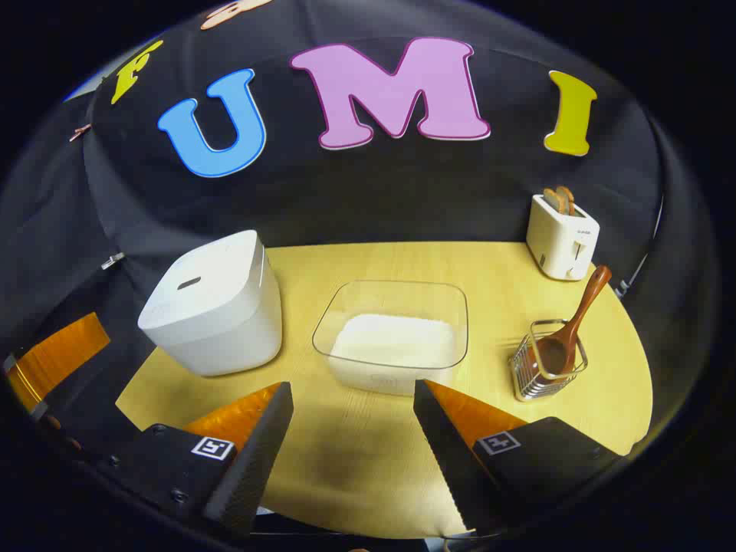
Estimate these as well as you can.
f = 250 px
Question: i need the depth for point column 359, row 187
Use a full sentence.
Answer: Measured from the camera, point column 359, row 187 is 21.6 inches away.

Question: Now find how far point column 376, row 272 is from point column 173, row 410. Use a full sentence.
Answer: Point column 376, row 272 lies at a distance from point column 173, row 410 of about 23.1 inches.

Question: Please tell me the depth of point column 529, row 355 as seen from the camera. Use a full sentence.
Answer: The camera sees point column 529, row 355 at a depth of 10.4 inches.

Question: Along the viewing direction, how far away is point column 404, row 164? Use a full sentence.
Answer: The distance from the camera to point column 404, row 164 comes out to 19.3 inches.

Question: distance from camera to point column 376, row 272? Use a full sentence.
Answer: Point column 376, row 272 sits 24.0 inches from the camera.

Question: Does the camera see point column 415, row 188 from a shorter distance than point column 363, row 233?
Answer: Yes

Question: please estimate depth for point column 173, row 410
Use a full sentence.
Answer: Point column 173, row 410 lies at roughly 11.7 inches from the camera.

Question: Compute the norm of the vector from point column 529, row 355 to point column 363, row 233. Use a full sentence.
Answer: The actual distance between point column 529, row 355 and point column 363, row 233 is close to 21.1 inches.

